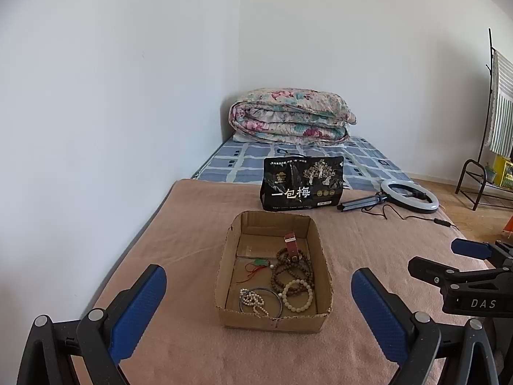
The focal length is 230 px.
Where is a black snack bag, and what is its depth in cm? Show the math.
Location: (303, 183)
Opposite edges: (301, 155), (301, 208)
Span in the image = 208 − 155 = 53 px
Physical span ≈ 14.9 cm
Depth = focal length × physical span / span in the image = 230 × 14.9 / 53 = 64.7 cm
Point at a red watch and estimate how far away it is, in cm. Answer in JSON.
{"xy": [291, 246], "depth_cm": 40.9}
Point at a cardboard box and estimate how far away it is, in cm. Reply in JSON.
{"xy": [274, 322], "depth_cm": 28.1}
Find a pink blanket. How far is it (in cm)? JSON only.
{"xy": [190, 367], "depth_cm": 25.1}
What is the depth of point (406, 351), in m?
0.05
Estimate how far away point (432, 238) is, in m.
0.50
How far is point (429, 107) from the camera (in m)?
1.41
